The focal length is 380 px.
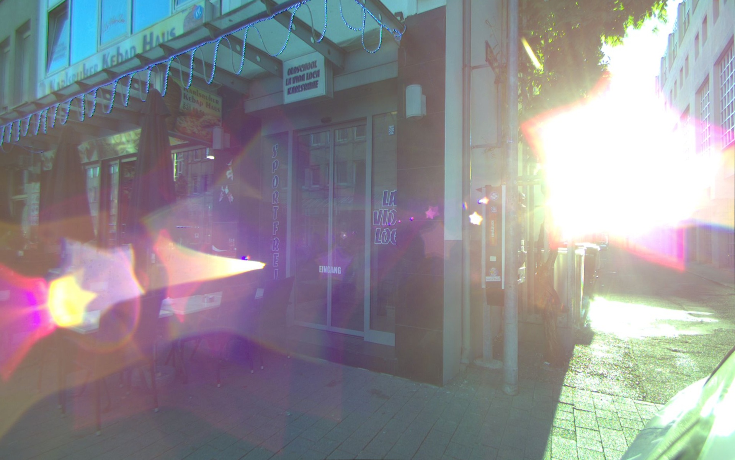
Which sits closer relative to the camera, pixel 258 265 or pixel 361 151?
pixel 258 265

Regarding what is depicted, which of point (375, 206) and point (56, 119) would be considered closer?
point (375, 206)

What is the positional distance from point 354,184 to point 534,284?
3.44m

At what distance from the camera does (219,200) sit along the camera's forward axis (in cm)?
539

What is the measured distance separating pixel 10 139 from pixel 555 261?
11.2m

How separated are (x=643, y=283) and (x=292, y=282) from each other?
13822 millimetres

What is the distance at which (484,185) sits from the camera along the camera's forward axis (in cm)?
479

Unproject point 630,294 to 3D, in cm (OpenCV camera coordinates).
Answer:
(772, 190, 1096)

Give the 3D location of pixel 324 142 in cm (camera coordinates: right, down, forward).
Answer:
(-69, -144, 687)

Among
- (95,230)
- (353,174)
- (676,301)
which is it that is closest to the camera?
(95,230)

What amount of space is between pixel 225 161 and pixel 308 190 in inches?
65.6

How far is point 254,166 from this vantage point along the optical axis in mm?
5423

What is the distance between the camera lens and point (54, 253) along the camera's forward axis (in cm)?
764

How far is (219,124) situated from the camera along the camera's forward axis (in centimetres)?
525

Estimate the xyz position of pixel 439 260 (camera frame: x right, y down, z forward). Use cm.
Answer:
(74, 32, 366)

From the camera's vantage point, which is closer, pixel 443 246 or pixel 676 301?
pixel 443 246

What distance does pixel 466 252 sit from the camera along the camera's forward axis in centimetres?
406

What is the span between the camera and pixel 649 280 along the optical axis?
14.9 metres

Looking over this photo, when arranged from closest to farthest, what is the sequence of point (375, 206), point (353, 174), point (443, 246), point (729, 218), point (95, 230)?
1. point (443, 246)
2. point (375, 206)
3. point (95, 230)
4. point (353, 174)
5. point (729, 218)

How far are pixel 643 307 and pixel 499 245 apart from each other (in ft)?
25.8

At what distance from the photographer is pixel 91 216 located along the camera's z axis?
500 centimetres

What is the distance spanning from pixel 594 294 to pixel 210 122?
10.4 metres

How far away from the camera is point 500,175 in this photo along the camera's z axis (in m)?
5.47
